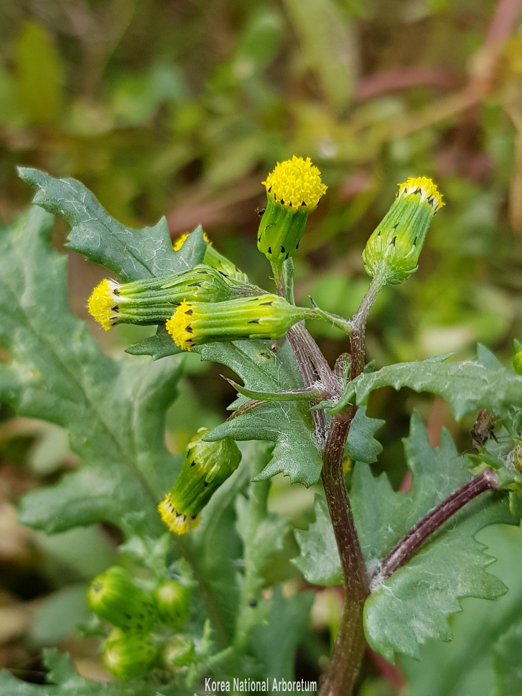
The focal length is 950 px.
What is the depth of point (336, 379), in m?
0.073
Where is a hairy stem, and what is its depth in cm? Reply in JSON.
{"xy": [433, 524], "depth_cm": 7.8}
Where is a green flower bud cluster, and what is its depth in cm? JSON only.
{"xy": [161, 296], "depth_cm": 7.1}
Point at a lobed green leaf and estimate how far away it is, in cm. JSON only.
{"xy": [111, 233], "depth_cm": 7.5}
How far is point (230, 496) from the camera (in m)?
0.098
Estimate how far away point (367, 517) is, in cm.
8.4
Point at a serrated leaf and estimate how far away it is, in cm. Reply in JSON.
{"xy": [430, 564], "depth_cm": 7.8}
